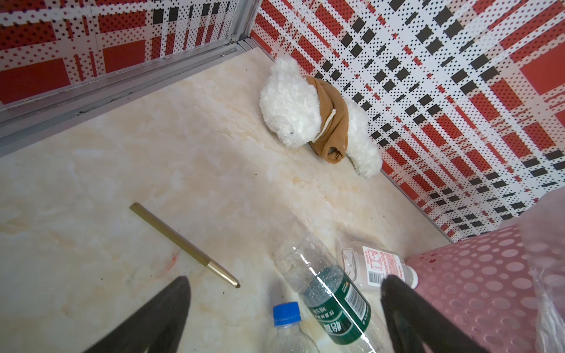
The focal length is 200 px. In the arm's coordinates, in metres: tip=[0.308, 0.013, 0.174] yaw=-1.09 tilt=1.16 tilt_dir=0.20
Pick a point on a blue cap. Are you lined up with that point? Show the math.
Blue cap: pixel (285, 311)
Where the gripper would land, going straight down: (203, 306)
Offset right in the picture ≈ 0.080 m
Offset up in the picture ≈ -0.004 m
Picture right, in the arm's axes = (cos(yaw), sin(yaw)) = (cos(-1.09), sin(-1.09)) = (0.462, -0.887)
Picture up, in the arm's axes = (-sin(yaw), cos(yaw)) = (0.887, 0.462)
Move = offset right × picture right + offset up × picture up = 0.080 × (0.462, -0.887) + (-0.004) × (0.887, 0.462) = (0.033, -0.073) m
Target = tip + move = (0.308, 0.013) + (0.033, -0.073) = (0.341, -0.060) m
Distance to move = √(0.033² + (-0.073)²) = 0.080 m
Lined up (within 0.02 m)? 0.080 ≥ 0.02, so no
